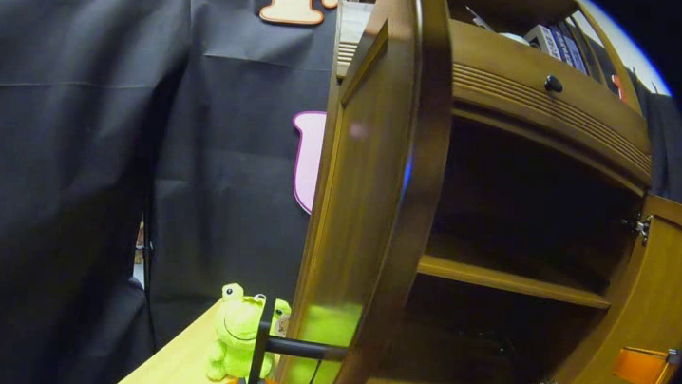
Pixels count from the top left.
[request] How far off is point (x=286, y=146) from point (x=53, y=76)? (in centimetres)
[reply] 50.5
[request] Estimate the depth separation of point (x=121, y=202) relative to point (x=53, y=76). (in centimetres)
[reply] 20.9
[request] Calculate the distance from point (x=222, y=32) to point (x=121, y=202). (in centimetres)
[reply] 54.7
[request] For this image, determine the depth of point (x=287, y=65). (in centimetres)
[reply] 65.5
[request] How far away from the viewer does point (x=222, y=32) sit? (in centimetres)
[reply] 65.2
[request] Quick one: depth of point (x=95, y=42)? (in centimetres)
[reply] 36.7
